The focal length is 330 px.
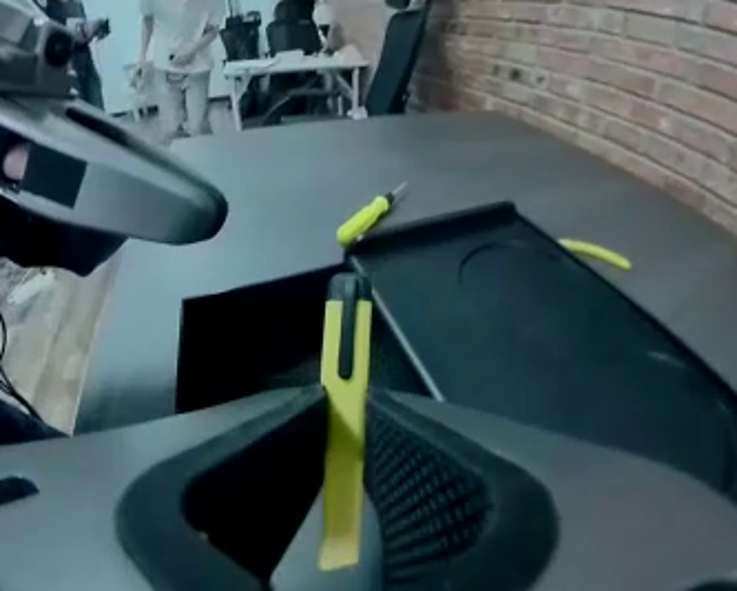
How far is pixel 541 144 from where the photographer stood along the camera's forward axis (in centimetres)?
56.9

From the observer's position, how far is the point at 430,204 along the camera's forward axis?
0.386 m

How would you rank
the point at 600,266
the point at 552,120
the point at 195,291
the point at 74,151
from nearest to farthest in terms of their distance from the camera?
1. the point at 74,151
2. the point at 195,291
3. the point at 600,266
4. the point at 552,120

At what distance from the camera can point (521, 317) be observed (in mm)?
170

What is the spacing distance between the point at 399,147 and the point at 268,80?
6.057 feet

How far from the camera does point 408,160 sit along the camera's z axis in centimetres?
48.4

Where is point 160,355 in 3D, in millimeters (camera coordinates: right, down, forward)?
(-151, 48, 222)

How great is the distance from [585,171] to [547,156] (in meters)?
0.073

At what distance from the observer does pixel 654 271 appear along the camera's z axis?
0.996ft

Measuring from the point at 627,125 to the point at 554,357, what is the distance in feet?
2.418

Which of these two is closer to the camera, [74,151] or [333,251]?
[74,151]

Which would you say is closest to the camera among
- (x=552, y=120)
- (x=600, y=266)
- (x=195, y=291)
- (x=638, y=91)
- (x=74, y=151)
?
(x=74, y=151)

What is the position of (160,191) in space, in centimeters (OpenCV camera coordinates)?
(-7.4, -3.5, 10.1)

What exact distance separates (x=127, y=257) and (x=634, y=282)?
51.6 centimetres

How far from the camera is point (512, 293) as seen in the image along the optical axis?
182 mm

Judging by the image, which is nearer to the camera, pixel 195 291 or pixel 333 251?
pixel 195 291

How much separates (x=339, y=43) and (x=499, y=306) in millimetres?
2358

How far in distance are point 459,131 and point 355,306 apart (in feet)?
2.005

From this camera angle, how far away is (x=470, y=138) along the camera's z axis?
22.48 inches

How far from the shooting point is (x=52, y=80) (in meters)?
0.097

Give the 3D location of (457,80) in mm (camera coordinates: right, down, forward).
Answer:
(326, -740, 1006)

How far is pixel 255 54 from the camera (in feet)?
8.025

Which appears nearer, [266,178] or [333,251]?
[333,251]
